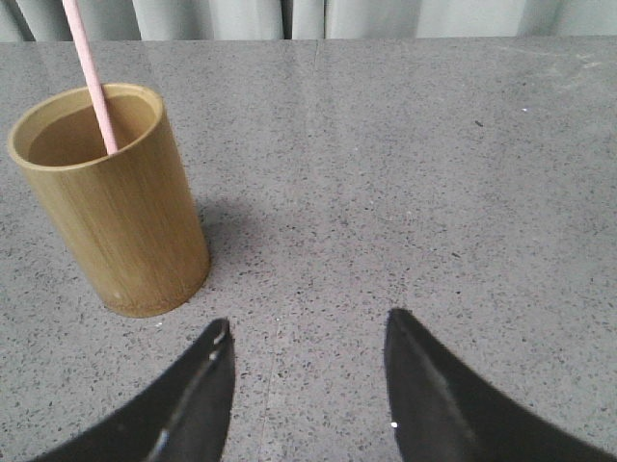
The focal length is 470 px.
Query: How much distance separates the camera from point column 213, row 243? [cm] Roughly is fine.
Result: Roughly 36 cm from the viewpoint.
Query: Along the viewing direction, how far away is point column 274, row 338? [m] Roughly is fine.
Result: Roughly 0.30 m from the viewpoint.
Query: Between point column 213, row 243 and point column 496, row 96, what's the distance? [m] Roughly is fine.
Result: Close to 0.33 m.
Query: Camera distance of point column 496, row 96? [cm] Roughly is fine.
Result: Close to 49 cm.
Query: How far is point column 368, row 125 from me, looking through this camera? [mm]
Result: Maybe 464 mm.
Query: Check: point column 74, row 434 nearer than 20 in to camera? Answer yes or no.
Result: yes
